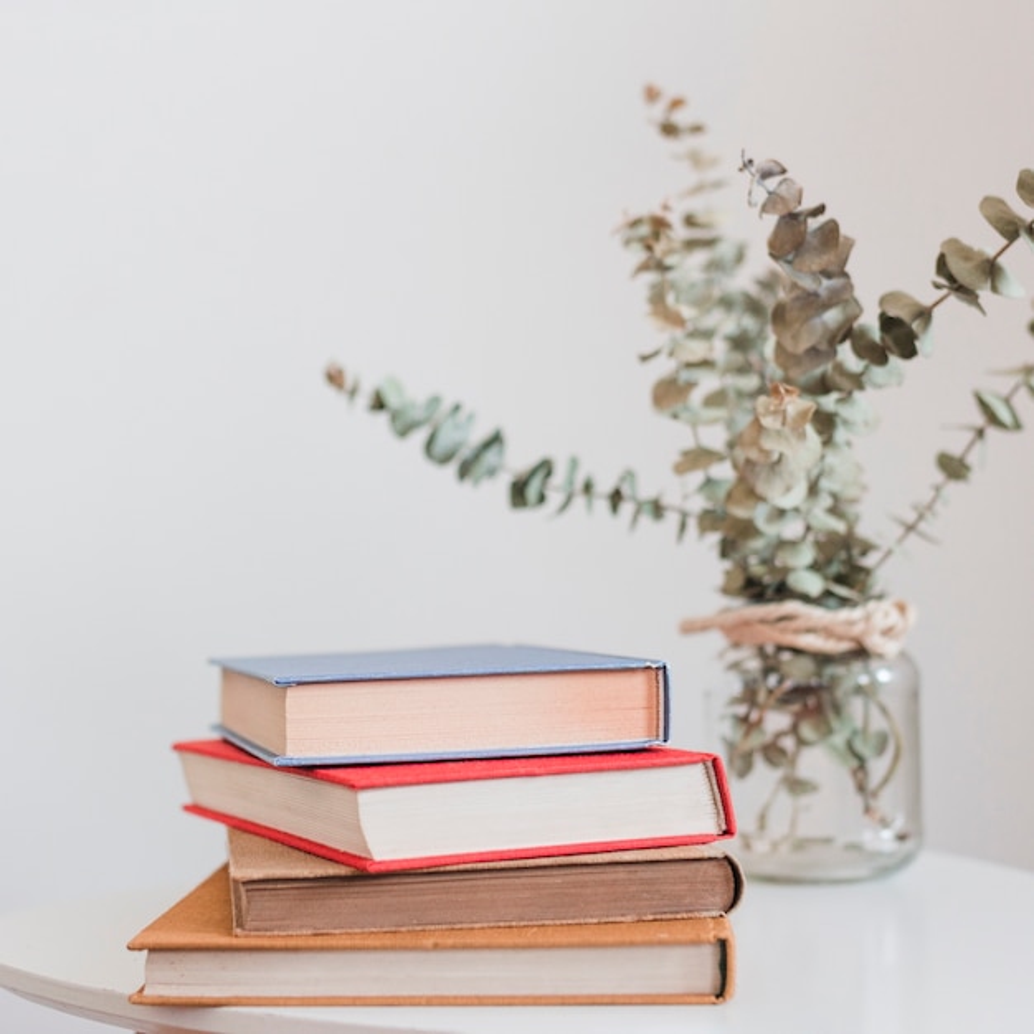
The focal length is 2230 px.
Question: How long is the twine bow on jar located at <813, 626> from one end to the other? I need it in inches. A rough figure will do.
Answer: 3

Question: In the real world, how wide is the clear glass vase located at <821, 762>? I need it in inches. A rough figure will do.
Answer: 3

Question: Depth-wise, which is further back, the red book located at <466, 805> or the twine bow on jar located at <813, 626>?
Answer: twine bow on jar

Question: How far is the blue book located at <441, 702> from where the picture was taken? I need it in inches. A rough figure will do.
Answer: 23

